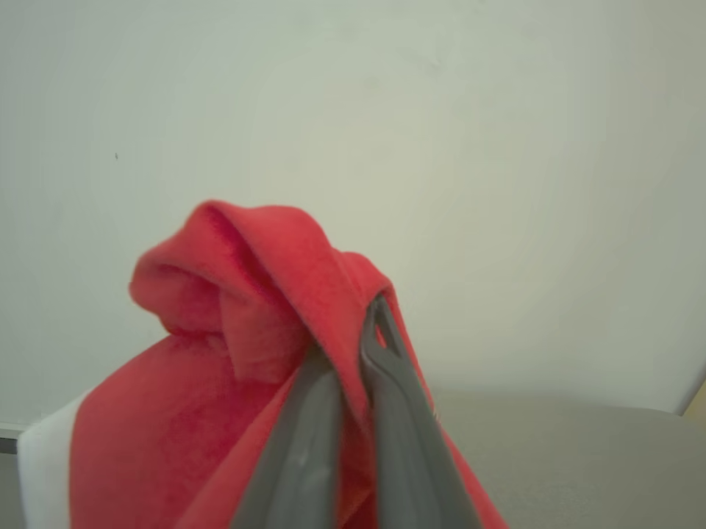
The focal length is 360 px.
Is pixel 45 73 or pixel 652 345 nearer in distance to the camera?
pixel 45 73

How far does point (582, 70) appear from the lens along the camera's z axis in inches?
21.84

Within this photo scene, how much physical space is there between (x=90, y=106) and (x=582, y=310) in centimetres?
91.8

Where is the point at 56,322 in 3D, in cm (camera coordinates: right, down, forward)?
(-51.1, 10.0, 61.5)

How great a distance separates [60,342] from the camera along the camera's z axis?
0.62 meters

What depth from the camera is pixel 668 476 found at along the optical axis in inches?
18.07

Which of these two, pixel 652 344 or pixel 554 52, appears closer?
pixel 554 52

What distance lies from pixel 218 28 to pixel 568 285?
730 millimetres

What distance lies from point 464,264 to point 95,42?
0.65m

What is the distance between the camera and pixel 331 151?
586 millimetres

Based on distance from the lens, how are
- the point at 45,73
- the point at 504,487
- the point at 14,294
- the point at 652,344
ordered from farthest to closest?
the point at 652,344, the point at 14,294, the point at 45,73, the point at 504,487

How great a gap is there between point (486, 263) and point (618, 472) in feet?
1.25

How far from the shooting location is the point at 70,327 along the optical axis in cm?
62.0

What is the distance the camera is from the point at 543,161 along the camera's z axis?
60.4 cm

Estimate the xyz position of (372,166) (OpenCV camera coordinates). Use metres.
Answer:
(0.032, -0.160, 0.597)

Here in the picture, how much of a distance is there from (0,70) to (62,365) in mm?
473

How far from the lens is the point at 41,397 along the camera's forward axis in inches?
25.59

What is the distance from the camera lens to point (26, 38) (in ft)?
1.63

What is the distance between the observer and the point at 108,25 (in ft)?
1.65

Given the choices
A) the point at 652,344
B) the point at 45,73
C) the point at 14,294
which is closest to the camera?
the point at 45,73

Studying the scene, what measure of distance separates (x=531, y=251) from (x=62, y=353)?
871 mm

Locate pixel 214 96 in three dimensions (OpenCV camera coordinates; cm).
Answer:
(-20.2, -24.5, 54.6)

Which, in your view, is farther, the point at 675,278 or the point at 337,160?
the point at 675,278
